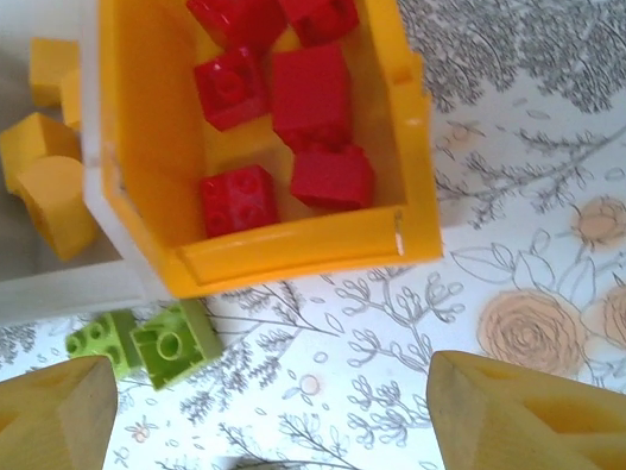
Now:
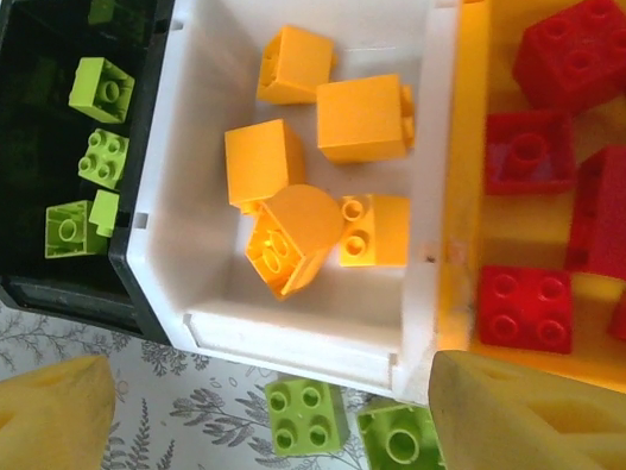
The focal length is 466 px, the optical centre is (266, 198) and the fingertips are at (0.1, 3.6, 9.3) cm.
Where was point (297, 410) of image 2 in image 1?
[92, 347]
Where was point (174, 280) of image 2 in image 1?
out of view
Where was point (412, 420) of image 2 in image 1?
[174, 322]
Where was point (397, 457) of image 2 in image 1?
[166, 356]
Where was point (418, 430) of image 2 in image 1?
[178, 327]
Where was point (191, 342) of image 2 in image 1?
out of view
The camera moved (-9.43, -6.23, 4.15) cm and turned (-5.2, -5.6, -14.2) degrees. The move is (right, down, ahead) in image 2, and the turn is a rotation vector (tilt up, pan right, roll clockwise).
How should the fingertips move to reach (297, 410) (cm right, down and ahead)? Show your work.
Same point in image 1: (92, 347)
Lens distortion: small
Without the rotation = (92, 347) rotated by (5.2, 5.6, 14.2) degrees = (121, 259)
Disparity in x = 121 - 297 = -176 px
Pixels from centre = 121 - 266 = -145 px
Depth = (focal length * move right - pixels from centre * move ahead) / disparity = (466 * (-9.43) - (-145) * 4.15) / (-176) = (-4394.38 - (-601.75)) / (-176) = -3792.63 / (-176) = 21.5 cm
Right of the camera = (x - centre x) * depth / focal length = (297 - 266) * 21.5 / 466 = 1.4 cm
Down from the camera = (y - centre y) * depth / focal length = (410 - 198) * 21.5 / 466 = 9.8 cm
Offset = (right, down, depth) - fingertips = (1.4, 9.8, 21.5) - (0.1, 3.6, 9.3) = (1.3, 6.2, 12.2) cm
Between the fingers? no
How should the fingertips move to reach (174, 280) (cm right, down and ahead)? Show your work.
Same point in image 1: out of view, so can't triangulate
Depth by eye: about 20.5 cm
Right of the camera = (x - centre x) * depth / focal length = (174 - 266) * 20.5 / 466 = -4.0 cm
Down from the camera = (y - centre y) * depth / focal length = (280 - 198) * 20.5 / 466 = 3.6 cm
Offset = (right, down, depth) - fingertips = (-4.0, 3.6, 20.5) - (0.1, 3.6, 9.3) = (-4.1, 0.0, 11.2) cm
Between the fingers? no
